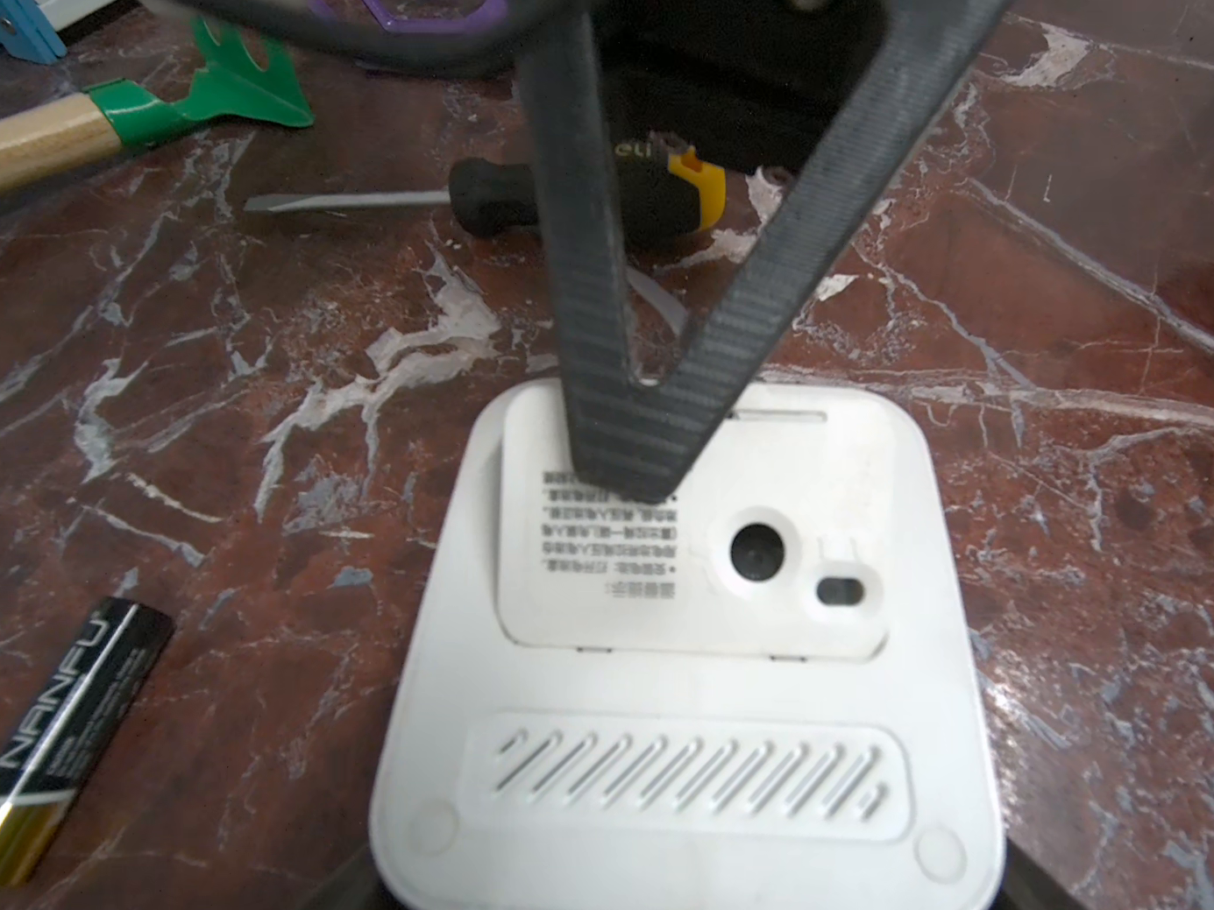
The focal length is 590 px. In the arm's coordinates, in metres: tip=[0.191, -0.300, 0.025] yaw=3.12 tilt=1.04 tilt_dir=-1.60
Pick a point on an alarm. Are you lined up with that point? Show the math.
Alarm: pixel (685, 708)
Going straight down, the gripper lands at: (686, 853)
Gap right in the picture ≈ 0.000 m
Gap up in the picture ≈ 0.014 m
Picture right, in the arm's axes = (cos(yaw), sin(yaw)) = (cos(3.12), sin(3.12)) = (-1.000, 0.022)
Picture up, in the arm's axes = (-sin(yaw), cos(yaw)) = (-0.022, -1.000)
Move = gap right × picture right + gap up × picture up = 0.000 × (-1.000, 0.022) + 0.014 × (-0.022, -1.000) = (0.000, -0.014) m
New position = tip + move = (0.191, -0.300) + (0.000, -0.014) = (0.191, -0.314) m
Length of the move = √(0.000² + (-0.014)²) = 0.014 m
Lined up (within 0.02 m)? 0.014 < 0.02, so yes
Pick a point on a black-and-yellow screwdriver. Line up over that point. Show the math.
Black-and-yellow screwdriver: pixel (657, 200)
Going straight down, the gripper lands at: (686, 853)
Gap right in the picture ≈ -0.009 m
Gap up in the picture ≈ 0.166 m
Picture right, in the arm's axes = (cos(yaw), sin(yaw)) = (cos(3.12), sin(3.12)) = (-1.000, 0.022)
Picture up, in the arm's axes = (-sin(yaw), cos(yaw)) = (-0.022, -1.000)
Move = gap right × picture right + gap up × picture up = -0.009 × (-1.000, 0.022) + 0.166 × (-0.022, -1.000) = (0.005, -0.166) m
New position = tip + move = (0.191, -0.300) + (0.005, -0.166) = (0.196, -0.466) m
Length of the move = √(0.005² + (-0.166)²) = 0.166 m
Already lined up (within 0.02 m)? 0.166 ≥ 0.02, so no
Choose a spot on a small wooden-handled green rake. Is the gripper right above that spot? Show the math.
Small wooden-handled green rake: pixel (30, 144)
Going straight down, the gripper lands at: (686, 853)
Gap right in the picture ≈ -0.218 m
Gap up in the picture ≈ 0.196 m
Picture right, in the arm's axes = (cos(yaw), sin(yaw)) = (cos(3.12), sin(3.12)) = (-1.000, 0.022)
Picture up, in the arm's axes = (-sin(yaw), cos(yaw)) = (-0.022, -1.000)
Move = gap right × picture right + gap up × picture up = -0.218 × (-1.000, 0.022) + 0.196 × (-0.022, -1.000) = (0.214, -0.201) m
New position = tip + move = (0.191, -0.300) + (0.214, -0.201) = (0.405, -0.501) m
Length of the move = √(0.214² + (-0.201)²) = 0.294 m
Lined up (within 0.02 m)? 0.294 ≥ 0.02, so no
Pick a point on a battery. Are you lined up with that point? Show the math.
Battery: pixel (52, 751)
Going straight down, the gripper lands at: (686, 853)
Gap right in the picture ≈ -0.117 m
Gap up in the picture ≈ 0.016 m
Picture right, in the arm's axes = (cos(yaw), sin(yaw)) = (cos(3.12), sin(3.12)) = (-1.000, 0.022)
Picture up, in the arm's axes = (-sin(yaw), cos(yaw)) = (-0.022, -1.000)
Move = gap right × picture right + gap up × picture up = -0.117 × (-1.000, 0.022) + 0.016 × (-0.022, -1.000) = (0.117, -0.019) m
New position = tip + move = (0.191, -0.300) + (0.117, -0.019) = (0.308, -0.319) m
Length of the move = √(0.117² + (-0.019)²) = 0.119 m
Lined up (within 0.02 m)? 0.119 ≥ 0.02, so no
